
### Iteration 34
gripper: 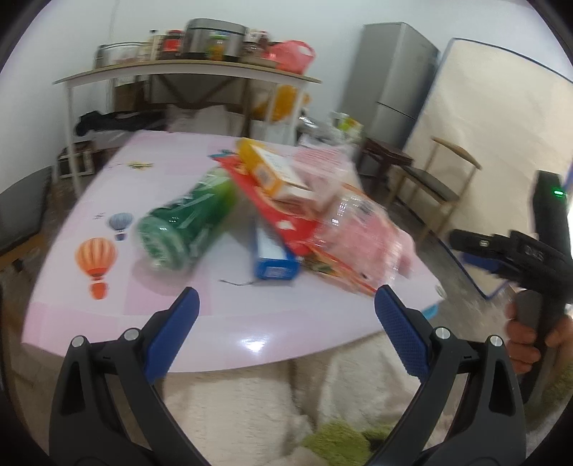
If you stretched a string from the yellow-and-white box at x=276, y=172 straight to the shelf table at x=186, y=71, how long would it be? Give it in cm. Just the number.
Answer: 71.3
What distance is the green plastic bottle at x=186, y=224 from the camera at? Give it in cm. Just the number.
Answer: 19.5
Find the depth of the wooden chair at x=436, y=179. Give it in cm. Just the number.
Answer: 124.5
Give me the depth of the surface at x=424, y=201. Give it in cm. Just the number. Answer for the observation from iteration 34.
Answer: 153.1
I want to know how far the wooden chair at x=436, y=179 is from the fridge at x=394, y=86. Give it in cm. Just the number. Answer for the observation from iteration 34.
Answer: 90.5

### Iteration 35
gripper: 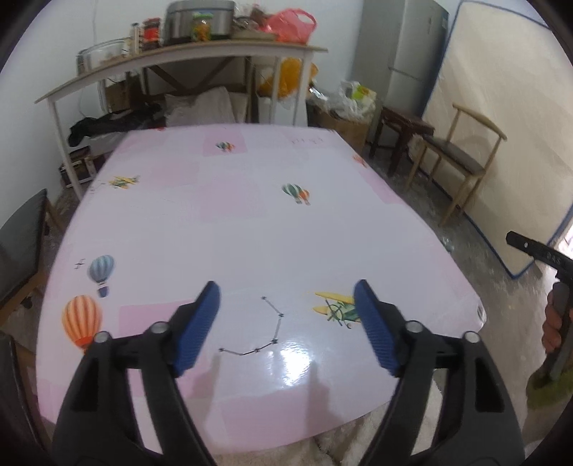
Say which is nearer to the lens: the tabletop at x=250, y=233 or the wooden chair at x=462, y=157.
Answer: tabletop
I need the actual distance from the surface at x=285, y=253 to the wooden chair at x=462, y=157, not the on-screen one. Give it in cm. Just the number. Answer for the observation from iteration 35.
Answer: 130.2
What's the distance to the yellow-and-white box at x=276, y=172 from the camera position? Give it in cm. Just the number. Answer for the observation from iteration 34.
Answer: 27.5
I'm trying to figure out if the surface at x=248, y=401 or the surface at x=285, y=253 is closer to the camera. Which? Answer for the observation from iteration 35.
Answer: surface at x=248, y=401
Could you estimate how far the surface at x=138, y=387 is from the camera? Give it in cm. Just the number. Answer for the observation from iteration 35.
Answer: 11.9
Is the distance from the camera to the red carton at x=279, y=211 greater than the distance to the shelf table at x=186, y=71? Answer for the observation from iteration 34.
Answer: no
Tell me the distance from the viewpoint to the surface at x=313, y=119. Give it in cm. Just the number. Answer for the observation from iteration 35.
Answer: 160.2
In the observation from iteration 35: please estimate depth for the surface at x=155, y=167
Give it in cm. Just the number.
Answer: 36.0
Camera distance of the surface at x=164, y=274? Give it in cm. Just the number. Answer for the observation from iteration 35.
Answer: 20.9
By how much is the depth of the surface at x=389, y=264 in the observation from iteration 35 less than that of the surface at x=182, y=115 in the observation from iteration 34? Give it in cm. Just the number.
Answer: 84.8
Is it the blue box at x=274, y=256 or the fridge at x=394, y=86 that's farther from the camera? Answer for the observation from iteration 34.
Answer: fridge
